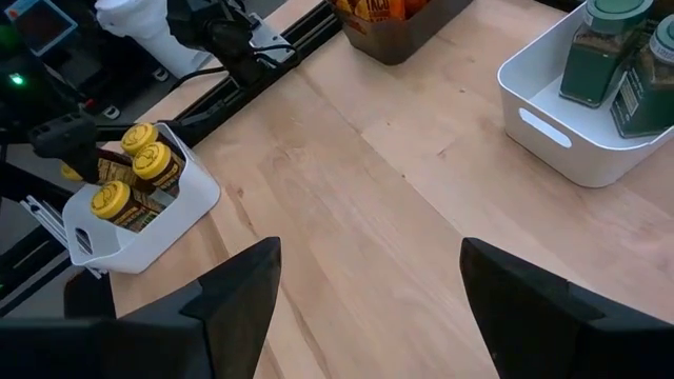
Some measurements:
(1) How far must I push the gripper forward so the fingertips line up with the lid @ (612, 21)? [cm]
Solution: Something like 21.6cm.
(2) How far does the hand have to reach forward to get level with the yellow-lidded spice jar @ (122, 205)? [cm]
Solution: 28.7cm.
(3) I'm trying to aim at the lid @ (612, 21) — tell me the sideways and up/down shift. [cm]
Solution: Move the gripper 21.6cm right and 8.9cm up.
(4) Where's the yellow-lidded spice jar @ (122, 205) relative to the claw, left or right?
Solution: I'd say left.
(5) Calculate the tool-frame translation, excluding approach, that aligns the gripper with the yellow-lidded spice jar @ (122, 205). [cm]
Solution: It's 27.5cm left and 10.8cm down in the gripper's frame.
